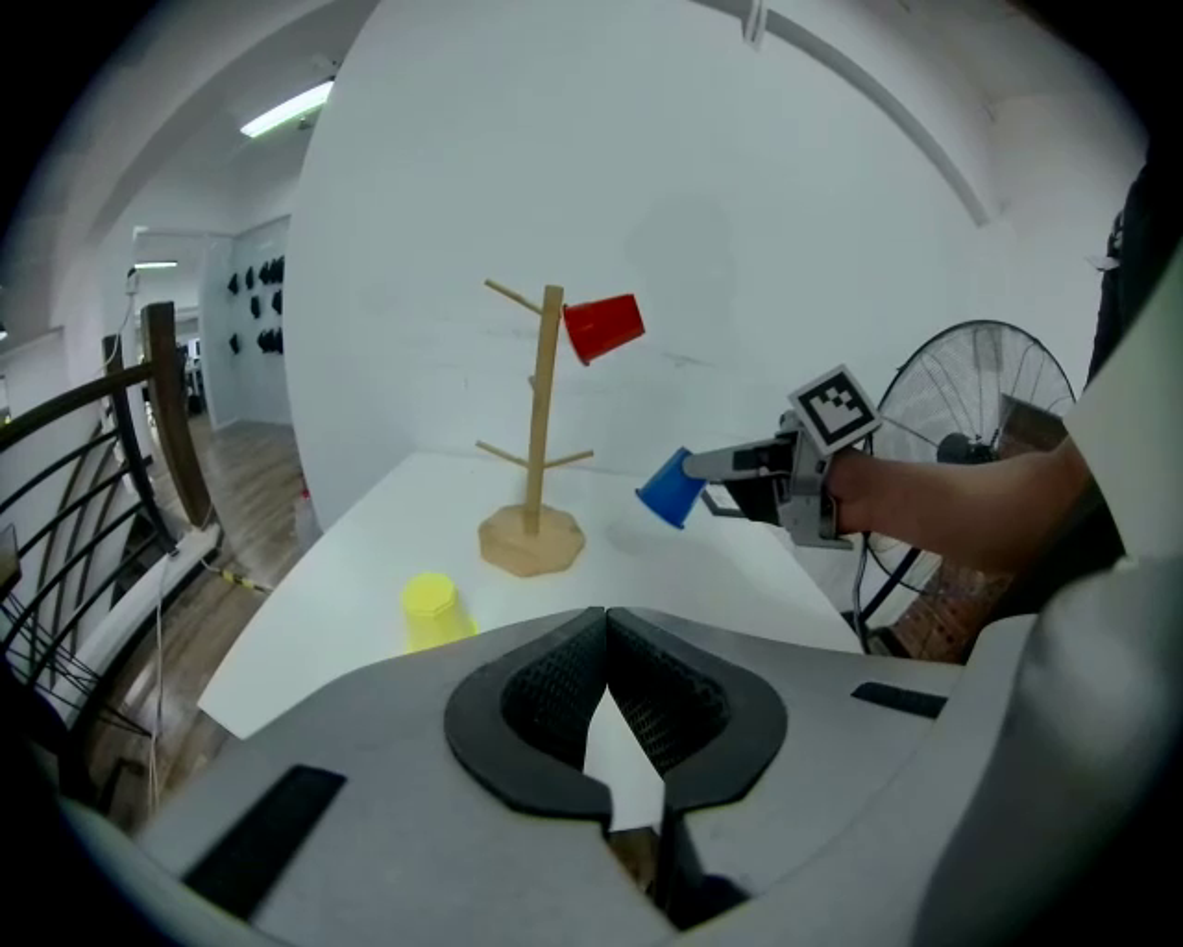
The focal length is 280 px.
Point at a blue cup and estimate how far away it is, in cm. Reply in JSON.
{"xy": [670, 487], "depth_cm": 29.3}
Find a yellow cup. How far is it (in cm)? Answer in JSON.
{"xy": [435, 603], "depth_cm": 20.6}
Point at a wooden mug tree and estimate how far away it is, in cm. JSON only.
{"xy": [535, 472], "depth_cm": 36.0}
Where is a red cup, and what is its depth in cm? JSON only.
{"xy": [605, 328], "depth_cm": 27.0}
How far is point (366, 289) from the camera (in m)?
0.43
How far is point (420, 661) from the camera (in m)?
0.06
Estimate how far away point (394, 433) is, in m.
0.58
